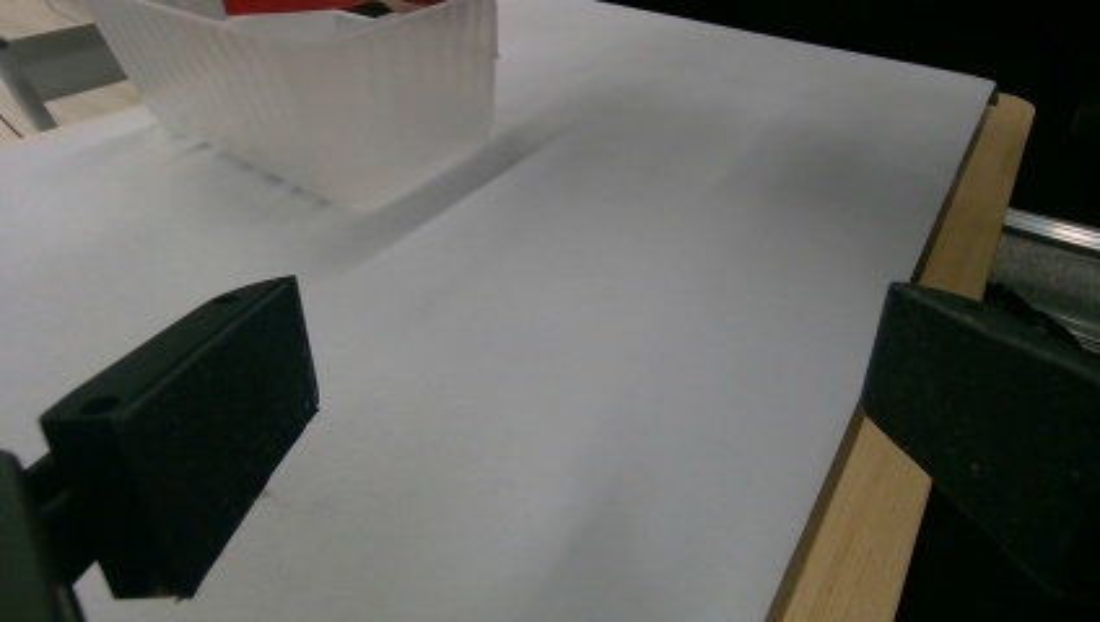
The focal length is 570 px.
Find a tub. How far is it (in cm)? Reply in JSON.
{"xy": [338, 89], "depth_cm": 26.2}
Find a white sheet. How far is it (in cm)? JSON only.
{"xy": [623, 322], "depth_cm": 24.6}
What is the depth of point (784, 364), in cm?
22.9
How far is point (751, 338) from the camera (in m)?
0.240
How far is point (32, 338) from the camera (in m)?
0.237
